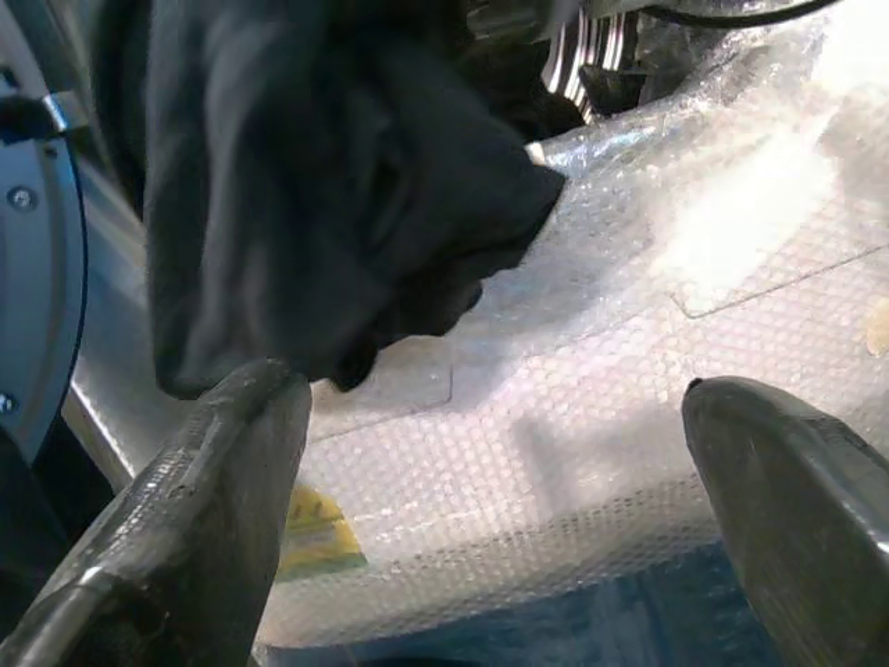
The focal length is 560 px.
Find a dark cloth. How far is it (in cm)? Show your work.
Position in the image: (338, 193)
Edge pixels: (145, 198), (556, 198)
Span in the image = 556 - 145 = 411 px
Actual span ~ 12.6 cm
Distance = focal length * actual span / span in the image = 560 * 12.6 / 411 = 17.2 cm
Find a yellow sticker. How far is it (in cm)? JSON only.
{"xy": [320, 545], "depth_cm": 35.4}
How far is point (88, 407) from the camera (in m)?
0.317
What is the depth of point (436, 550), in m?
0.358
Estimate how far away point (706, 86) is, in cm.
29.7
